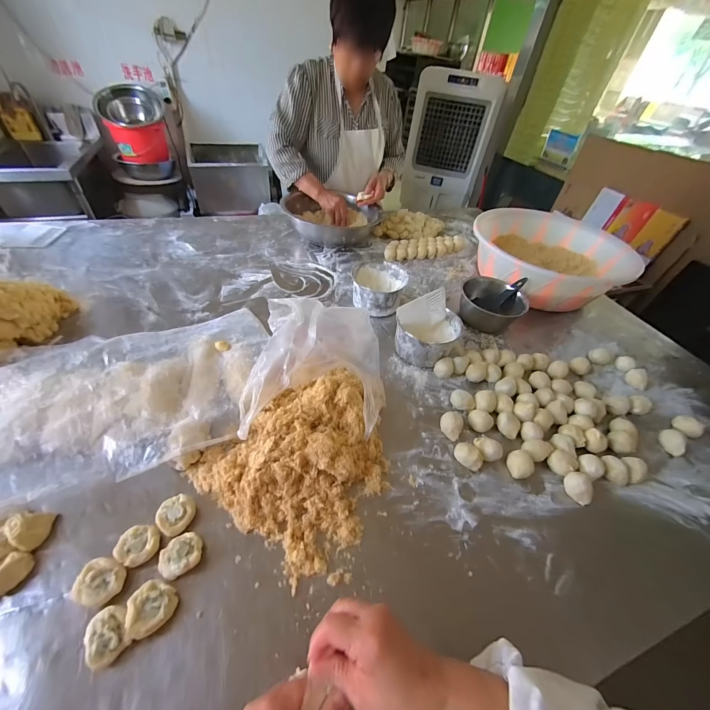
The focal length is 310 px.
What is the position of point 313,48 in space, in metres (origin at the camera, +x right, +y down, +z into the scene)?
(-0.257, -1.909, 1.909)

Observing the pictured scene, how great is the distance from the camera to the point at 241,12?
1.789 meters

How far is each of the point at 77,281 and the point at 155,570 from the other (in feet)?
2.601

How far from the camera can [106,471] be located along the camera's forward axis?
47.4 cm

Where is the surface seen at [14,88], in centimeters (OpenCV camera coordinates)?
(-182.2, -142.5, 164.1)

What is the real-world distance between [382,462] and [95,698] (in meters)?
0.437

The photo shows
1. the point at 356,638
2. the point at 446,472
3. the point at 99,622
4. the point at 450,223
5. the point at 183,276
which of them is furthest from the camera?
the point at 450,223

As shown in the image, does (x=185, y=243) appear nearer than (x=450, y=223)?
Yes

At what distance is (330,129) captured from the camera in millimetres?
1120

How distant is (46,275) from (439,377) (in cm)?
106.3

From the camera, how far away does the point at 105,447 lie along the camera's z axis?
1.601 feet

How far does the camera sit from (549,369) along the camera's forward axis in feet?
2.438

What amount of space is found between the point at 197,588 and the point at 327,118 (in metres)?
1.359

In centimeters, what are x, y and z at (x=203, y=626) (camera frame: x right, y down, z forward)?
(-18.8, 33.7, 38.0)

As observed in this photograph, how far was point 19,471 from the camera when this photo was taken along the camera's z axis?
446 mm

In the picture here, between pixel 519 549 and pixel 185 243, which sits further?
pixel 185 243

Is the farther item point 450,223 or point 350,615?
point 450,223

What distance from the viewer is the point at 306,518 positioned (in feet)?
1.525

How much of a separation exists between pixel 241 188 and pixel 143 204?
0.630 m

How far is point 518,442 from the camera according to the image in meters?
0.609

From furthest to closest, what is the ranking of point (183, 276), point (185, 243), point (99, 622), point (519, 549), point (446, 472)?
point (185, 243) → point (183, 276) → point (446, 472) → point (519, 549) → point (99, 622)

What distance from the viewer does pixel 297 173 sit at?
43.97 inches

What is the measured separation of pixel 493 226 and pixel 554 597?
1053mm
